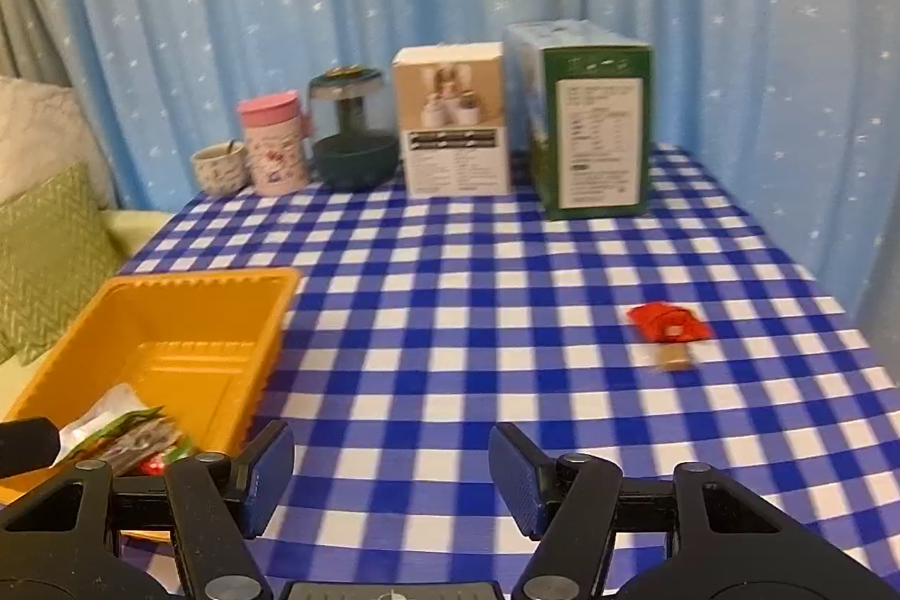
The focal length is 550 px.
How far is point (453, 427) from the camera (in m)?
0.38
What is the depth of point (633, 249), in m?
0.53
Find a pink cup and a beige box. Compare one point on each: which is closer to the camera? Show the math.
Pink cup: pixel (273, 120), depth ≈ 72.5 cm
Beige box: pixel (451, 101), depth ≈ 62.2 cm
Depths: 62.2 < 72.5
Closer to the camera: beige box
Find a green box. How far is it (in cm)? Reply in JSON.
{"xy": [575, 80], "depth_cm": 50.8}
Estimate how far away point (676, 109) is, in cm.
78.2
